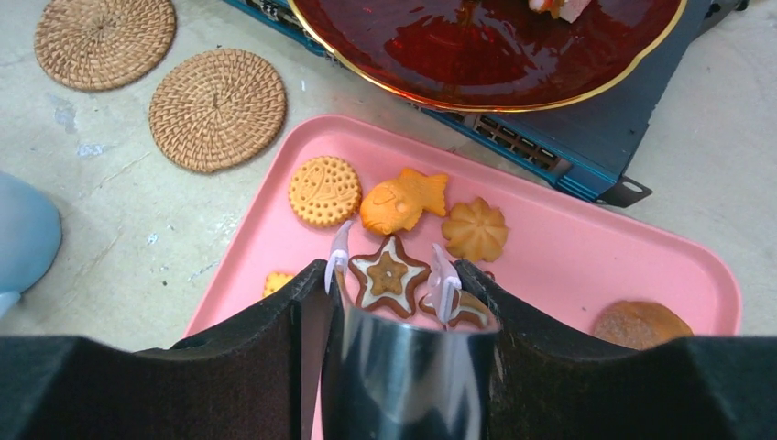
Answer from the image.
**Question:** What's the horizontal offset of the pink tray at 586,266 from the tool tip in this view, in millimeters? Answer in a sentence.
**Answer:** Compared with the fingertips, the pink tray at 586,266 sits off to the side by 124 millimeters right.

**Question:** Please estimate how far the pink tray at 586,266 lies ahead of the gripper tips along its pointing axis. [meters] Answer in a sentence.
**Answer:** The approach depth from the fingertips to the pink tray at 586,266 is about 0.06 meters.

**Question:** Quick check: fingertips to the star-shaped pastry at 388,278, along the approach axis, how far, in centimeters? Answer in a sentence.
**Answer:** Looking down the gripper's axis, the fingertips are behind the star-shaped pastry at 388,278 by 4 centimeters.

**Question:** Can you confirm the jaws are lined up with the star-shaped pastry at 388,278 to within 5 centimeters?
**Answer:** No

